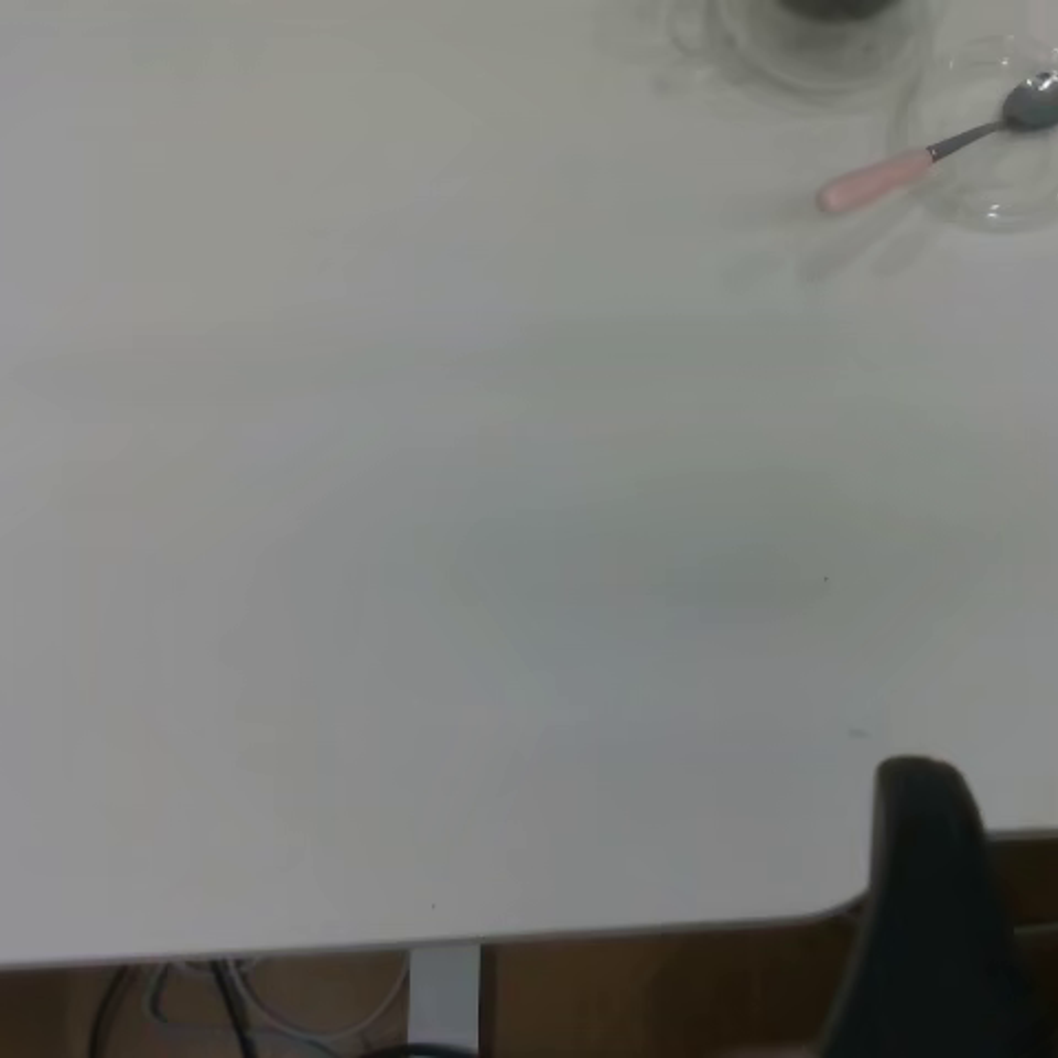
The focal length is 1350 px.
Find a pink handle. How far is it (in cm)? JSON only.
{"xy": [865, 186], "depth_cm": 56.0}
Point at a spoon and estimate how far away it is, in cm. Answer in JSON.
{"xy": [1041, 100], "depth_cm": 56.7}
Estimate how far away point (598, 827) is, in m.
0.470
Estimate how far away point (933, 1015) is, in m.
0.085
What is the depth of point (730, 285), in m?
0.548
